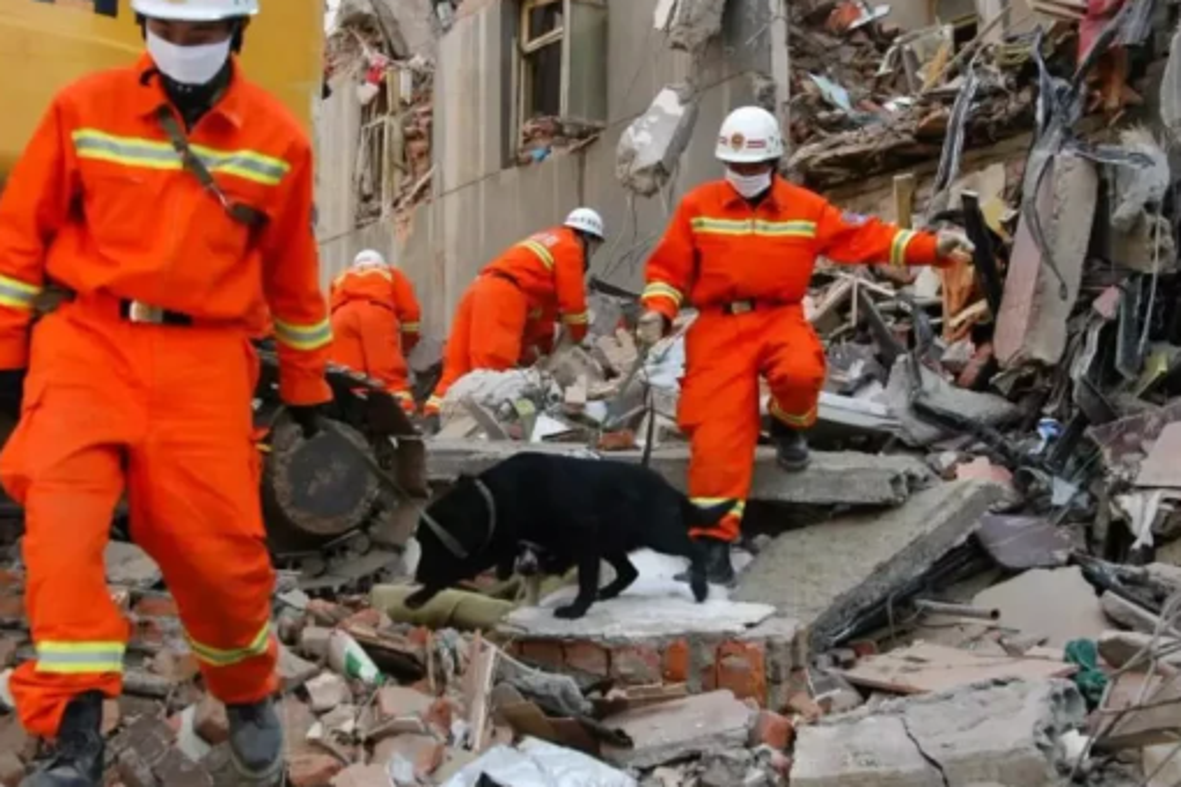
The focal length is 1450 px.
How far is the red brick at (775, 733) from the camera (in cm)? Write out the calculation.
Edges: (753, 725), (794, 736)
Physical span ≈ 11.8 cm
Span in pixels = √((794 − 753)² + (736 − 725)²) = 42 px
Depth = focal length × physical span / span in pixels = 1450 × 11.8 / 42 = 407.4 cm
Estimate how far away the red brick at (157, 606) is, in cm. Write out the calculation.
Edges: (131, 607), (176, 607)
Physical span ≈ 15.1 cm
Span in pixels = 176 − 131 = 45 px
Depth = focal length × physical span / span in pixels = 1450 × 15.1 / 45 = 486.6 cm
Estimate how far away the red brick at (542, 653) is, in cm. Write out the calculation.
Edges: (513, 651), (564, 655)
Physical span ≈ 16.0 cm
Span in pixels = √((564 − 513)² + (655 − 651)²) = 51 px
Depth = focal length × physical span / span in pixels = 1450 × 16.0 / 51 = 454.9 cm
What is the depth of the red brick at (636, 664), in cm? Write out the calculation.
Edges: (611, 664), (660, 664)
Physical span ≈ 15.5 cm
Span in pixels = 660 − 611 = 49 px
Depth = focal length × physical span / span in pixels = 1450 × 15.5 / 49 = 458.7 cm
